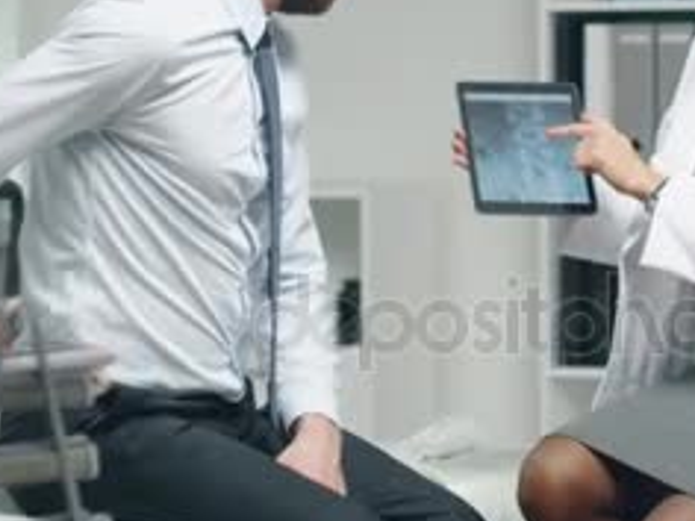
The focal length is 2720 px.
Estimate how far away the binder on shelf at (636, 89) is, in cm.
544.1
